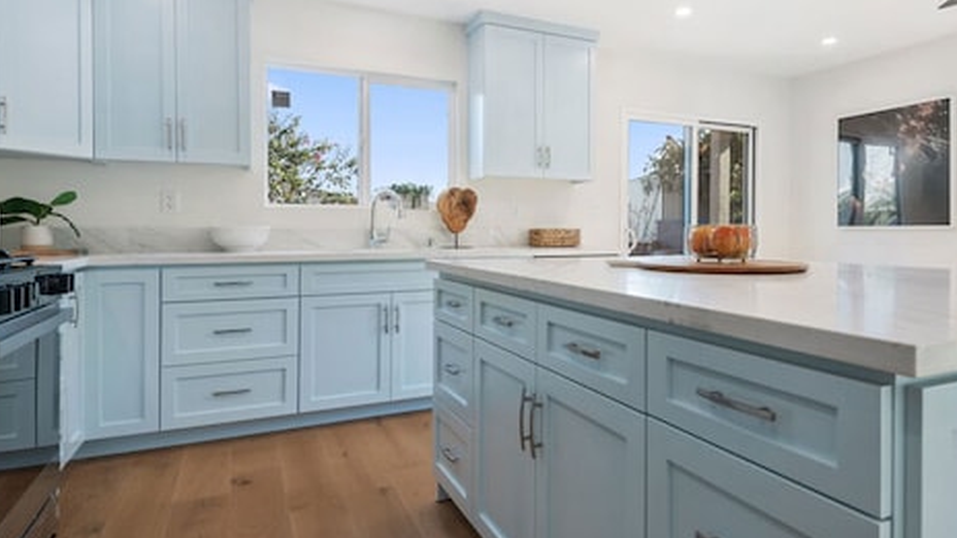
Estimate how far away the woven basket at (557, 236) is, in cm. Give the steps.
Edge pixels: (527, 238), (581, 238)
Actual size ≈ 39.1 cm
Size in the image = 581 - 527 = 54 px
Focal length ≈ 620 px
Distance = focal length × actual size / size in the image = 620 × 39.1 / 54 = 448.9 cm
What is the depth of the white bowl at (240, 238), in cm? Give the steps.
Edge pixels: (210, 239), (271, 232)
Actual size ≈ 33.8 cm
Size in the image = √((271 - 210)² + (239 - 232)²) = 61 px
Distance = focal length × actual size / size in the image = 620 × 33.8 / 61 = 343.5 cm
